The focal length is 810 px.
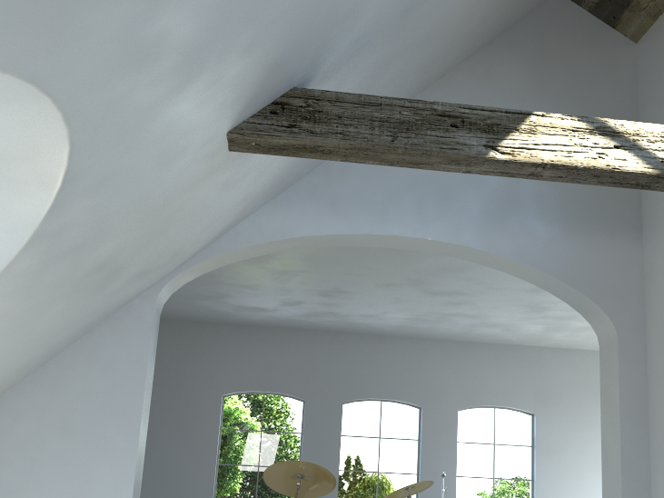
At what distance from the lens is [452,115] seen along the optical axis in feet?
11.1

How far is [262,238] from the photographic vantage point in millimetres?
4467

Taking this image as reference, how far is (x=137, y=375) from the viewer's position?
4.21 meters

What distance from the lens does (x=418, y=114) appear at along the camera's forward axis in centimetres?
336

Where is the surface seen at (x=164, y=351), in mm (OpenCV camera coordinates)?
(-1929, 1184, 9363)

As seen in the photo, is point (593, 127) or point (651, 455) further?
point (651, 455)

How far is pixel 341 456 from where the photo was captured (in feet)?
30.5

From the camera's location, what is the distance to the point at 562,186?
4704mm

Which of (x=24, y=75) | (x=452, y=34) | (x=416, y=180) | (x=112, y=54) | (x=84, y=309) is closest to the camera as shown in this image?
(x=24, y=75)

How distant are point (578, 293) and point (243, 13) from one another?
2.80 m

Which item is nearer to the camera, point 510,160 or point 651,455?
point 510,160

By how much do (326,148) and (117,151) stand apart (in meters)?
0.93

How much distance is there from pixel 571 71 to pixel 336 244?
1.80m

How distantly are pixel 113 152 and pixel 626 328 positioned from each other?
3.08m

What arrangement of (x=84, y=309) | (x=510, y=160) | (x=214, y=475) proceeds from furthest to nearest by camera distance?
(x=214, y=475) > (x=84, y=309) > (x=510, y=160)

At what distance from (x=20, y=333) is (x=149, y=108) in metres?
1.46

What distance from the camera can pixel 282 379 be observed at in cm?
939

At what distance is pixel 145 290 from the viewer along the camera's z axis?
4.33 m

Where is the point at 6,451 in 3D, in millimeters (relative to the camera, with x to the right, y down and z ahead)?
(-1625, 1012, 4064)

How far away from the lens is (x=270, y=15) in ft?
8.83

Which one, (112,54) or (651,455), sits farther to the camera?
(651,455)

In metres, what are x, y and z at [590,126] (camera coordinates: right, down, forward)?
(1.10, -0.52, 3.42)

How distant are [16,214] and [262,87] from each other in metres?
1.01
